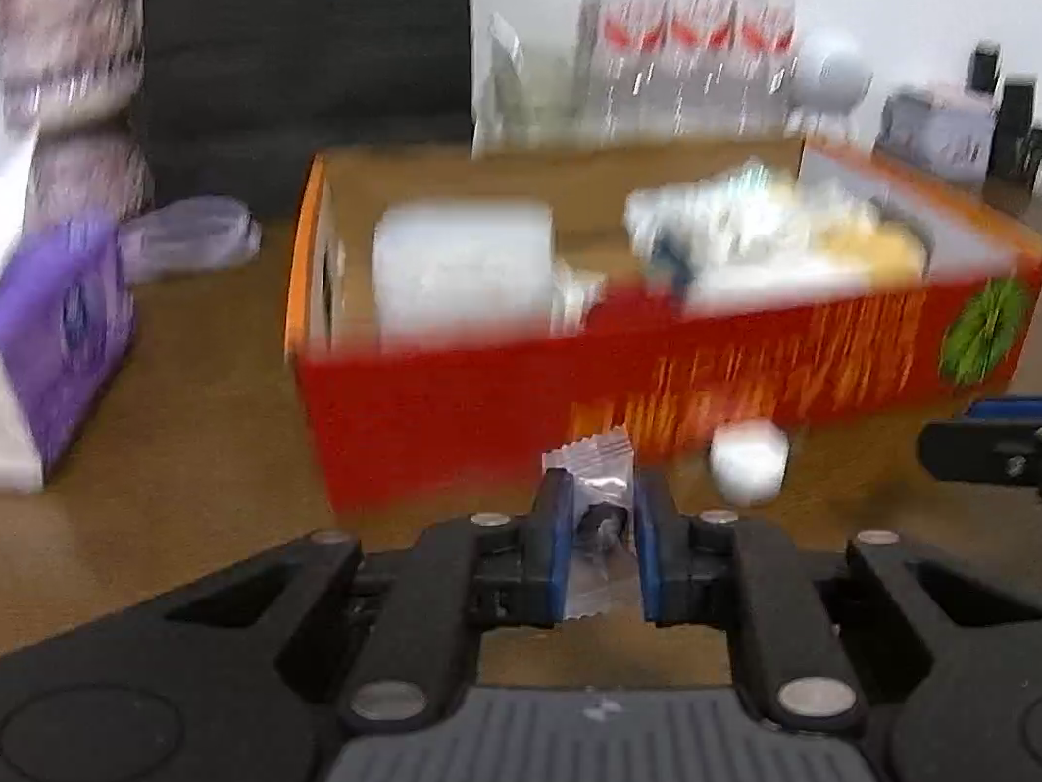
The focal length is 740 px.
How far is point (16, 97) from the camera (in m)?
0.421
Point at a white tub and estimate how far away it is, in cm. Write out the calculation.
Position in the image: (463, 268)
Opposite edges: (372, 274), (554, 259)
Size in the image = √((554 - 372)² + (274 - 259)²) = 183 px
Actual size ≈ 6.8 cm
Depth = focal length × actual size / size in the image = 740 × 6.8 / 183 = 27.5 cm
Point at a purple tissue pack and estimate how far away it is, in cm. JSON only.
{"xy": [12, 366], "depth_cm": 22.0}
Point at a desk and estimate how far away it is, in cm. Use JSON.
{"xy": [169, 484], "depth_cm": 25.3}
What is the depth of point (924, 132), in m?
0.691
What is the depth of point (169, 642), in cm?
6.1
